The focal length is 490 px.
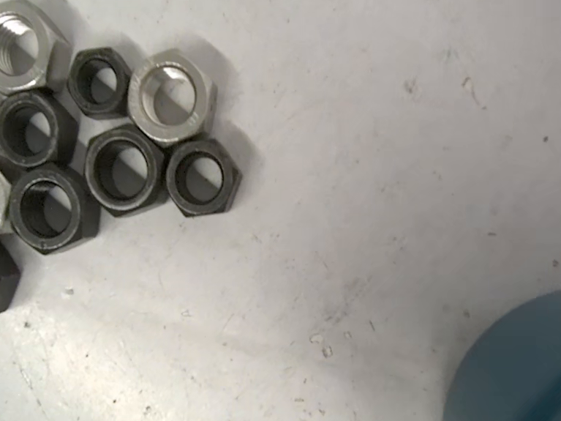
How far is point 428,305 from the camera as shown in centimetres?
15.1

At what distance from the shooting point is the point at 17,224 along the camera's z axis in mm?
146

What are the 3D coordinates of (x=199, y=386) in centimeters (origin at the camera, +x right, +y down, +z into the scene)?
(-2.7, 5.4, 15.5)

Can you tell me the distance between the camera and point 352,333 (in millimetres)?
152

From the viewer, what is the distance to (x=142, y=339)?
0.513ft

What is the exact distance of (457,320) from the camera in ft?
0.494

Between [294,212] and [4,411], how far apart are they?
0.117 meters

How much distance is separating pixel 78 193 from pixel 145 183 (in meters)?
0.020

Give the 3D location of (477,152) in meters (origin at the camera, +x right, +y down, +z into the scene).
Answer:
(0.058, -0.015, 0.150)

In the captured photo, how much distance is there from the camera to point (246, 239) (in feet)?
0.506

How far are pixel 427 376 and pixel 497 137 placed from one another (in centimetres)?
7.1

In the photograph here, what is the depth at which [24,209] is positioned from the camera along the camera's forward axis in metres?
0.147

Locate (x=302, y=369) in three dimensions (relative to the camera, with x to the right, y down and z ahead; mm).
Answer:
(7, 48, 153)

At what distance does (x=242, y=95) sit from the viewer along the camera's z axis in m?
0.154

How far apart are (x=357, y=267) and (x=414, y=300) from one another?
0.066ft

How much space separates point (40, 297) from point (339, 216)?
0.330 feet

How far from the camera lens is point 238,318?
0.506ft

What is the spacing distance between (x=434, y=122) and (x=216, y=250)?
0.075 metres
